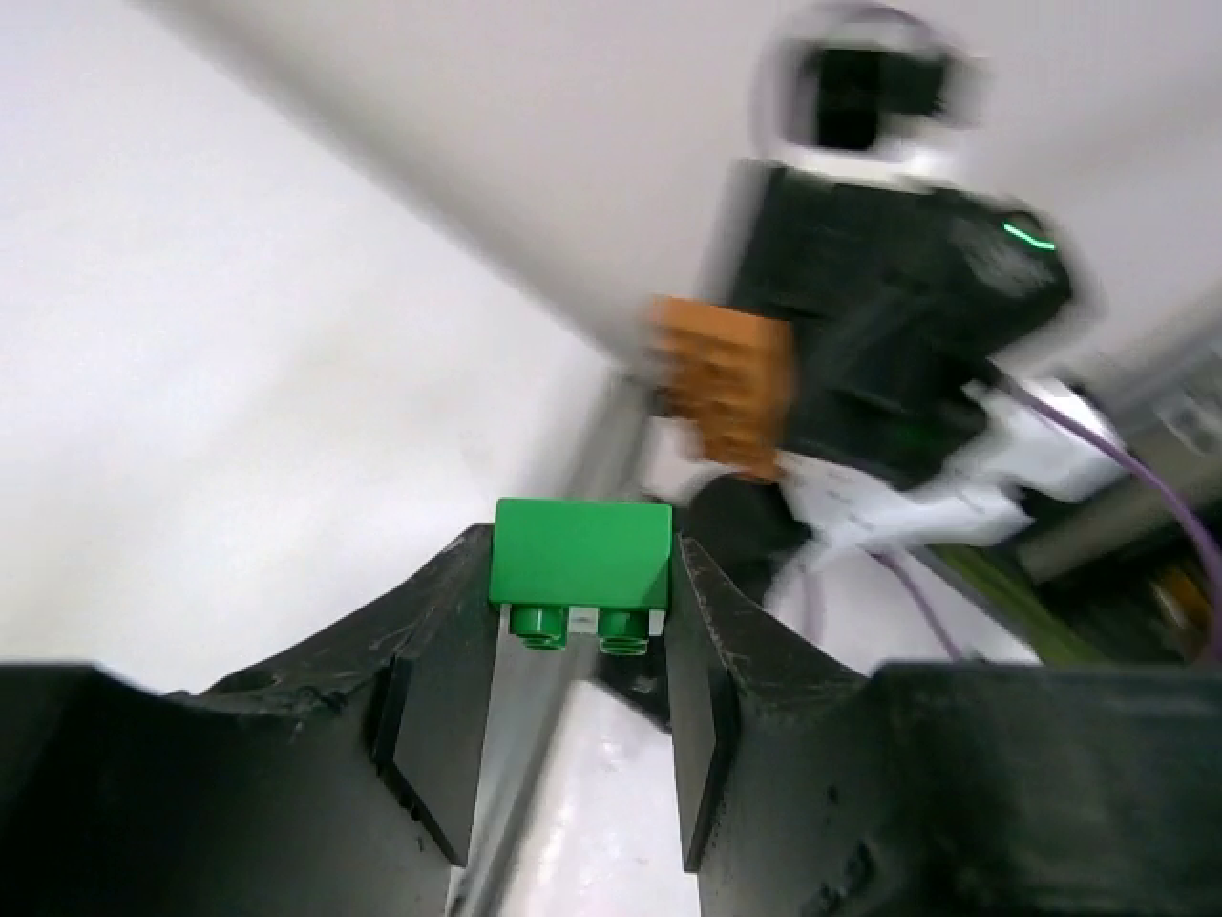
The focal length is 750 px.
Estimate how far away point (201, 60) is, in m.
0.624
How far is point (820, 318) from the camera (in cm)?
27.5
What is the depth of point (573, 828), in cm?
44.4
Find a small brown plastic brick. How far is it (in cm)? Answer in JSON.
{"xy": [728, 362], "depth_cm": 19.0}
